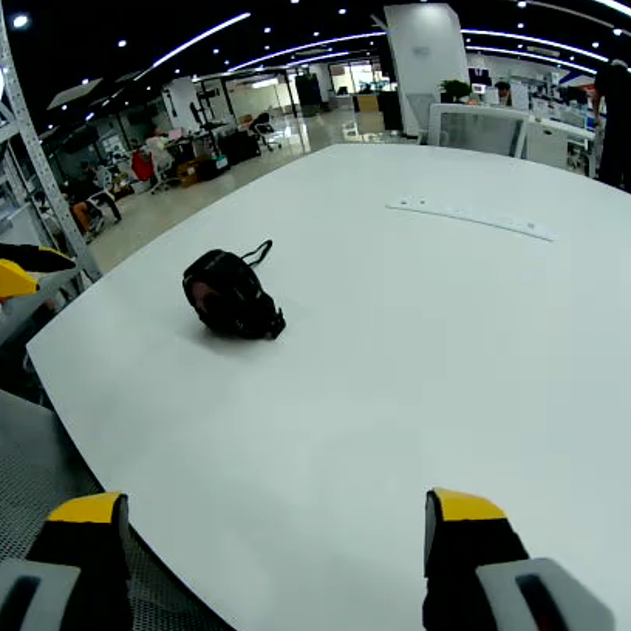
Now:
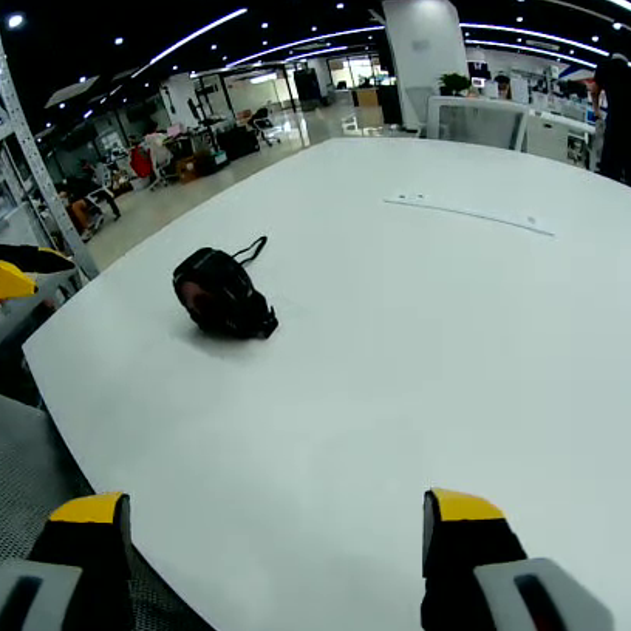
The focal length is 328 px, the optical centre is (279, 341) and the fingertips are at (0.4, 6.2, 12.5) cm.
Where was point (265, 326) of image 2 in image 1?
[272, 327]
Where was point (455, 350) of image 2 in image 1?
[456, 351]
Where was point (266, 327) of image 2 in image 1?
[274, 327]
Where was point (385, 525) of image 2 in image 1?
[387, 525]
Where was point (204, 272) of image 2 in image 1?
[215, 273]
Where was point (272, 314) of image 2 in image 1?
[280, 315]
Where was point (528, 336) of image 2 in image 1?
[528, 338]
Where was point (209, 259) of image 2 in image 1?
[220, 260]
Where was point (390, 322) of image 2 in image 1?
[393, 324]
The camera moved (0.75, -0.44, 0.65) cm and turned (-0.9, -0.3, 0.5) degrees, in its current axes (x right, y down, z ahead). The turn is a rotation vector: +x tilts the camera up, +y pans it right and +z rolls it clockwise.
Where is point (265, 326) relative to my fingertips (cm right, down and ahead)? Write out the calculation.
Same point in image 1: (272, 327)
Lens distortion: small
With the camera's turn undone = (272, 327) rotated by (0.9, 0.3, -0.5) degrees = (274, 322)
Parallax in x = 274 − 265 = 9 px, too small to triangulate
Depth ≈ 32.0 cm
Right of the camera = (x − centre x) × depth ÷ focal length = (265 − 279) × 32.0 ÷ 328 = -1.4 cm
Down from the camera = (y − centre y) × depth ÷ focal length = (326 − 341) × 32.0 ÷ 328 = -1.5 cm
Offset = (right, down, depth) − fingertips = (-1.4, -1.5, 32.0) − (0.4, 6.2, 12.5) = (-1.8, -7.7, 19.5) cm
If I closed now, would that point be between the fingertips? no
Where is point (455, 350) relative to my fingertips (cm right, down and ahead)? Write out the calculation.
Same point in image 1: (456, 351)
Lens distortion: too large to triangulate
Depth ≈ 25.8 cm
Right of the camera ≈ 15.5 cm
Down from the camera ≈ 0.7 cm
Offset = (right, down, depth) − fingertips = (15.5, 0.7, 25.8) − (0.4, 6.2, 12.5) = (15.1, -5.5, 13.3) cm
If I closed now, would that point be between the fingertips? no
